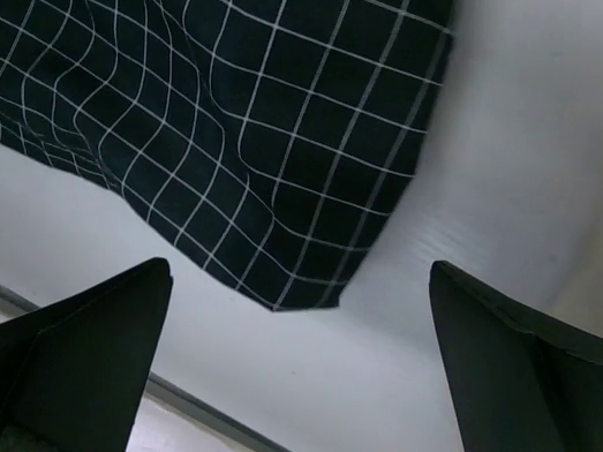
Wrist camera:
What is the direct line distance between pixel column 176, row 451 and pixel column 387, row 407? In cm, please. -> 15.6 cm
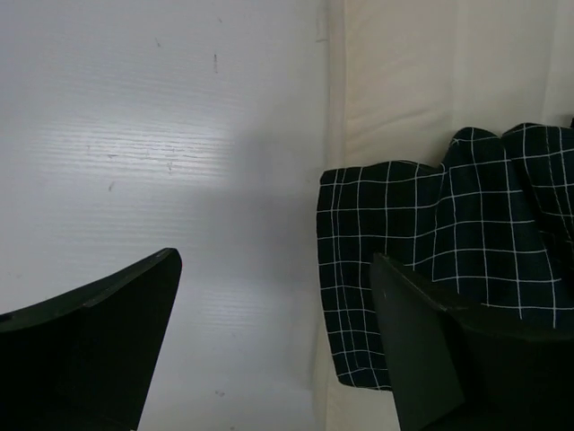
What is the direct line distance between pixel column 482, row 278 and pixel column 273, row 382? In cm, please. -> 21.2 cm
